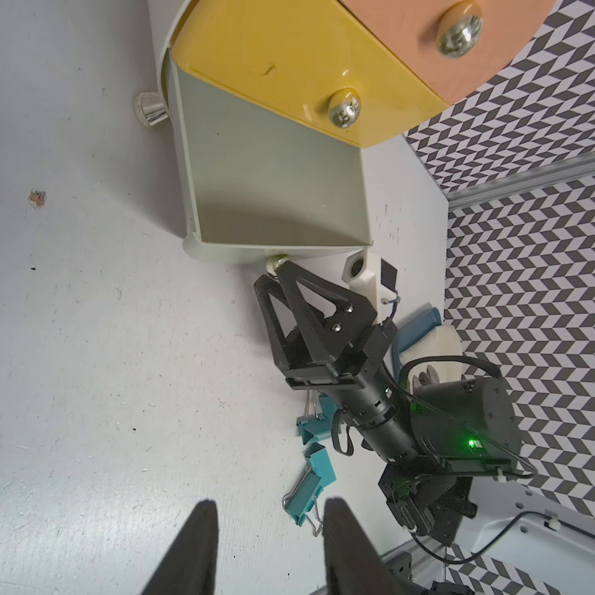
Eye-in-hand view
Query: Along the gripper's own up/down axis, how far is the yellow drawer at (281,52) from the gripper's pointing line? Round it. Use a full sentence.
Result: In the wrist camera image, the vertical offset of the yellow drawer from the gripper's pointing line is 13 centimeters up.
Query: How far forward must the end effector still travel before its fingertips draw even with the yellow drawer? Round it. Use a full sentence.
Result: Projected onto the approach axis, the distance from the fingertips to the yellow drawer comes to 17 centimeters.
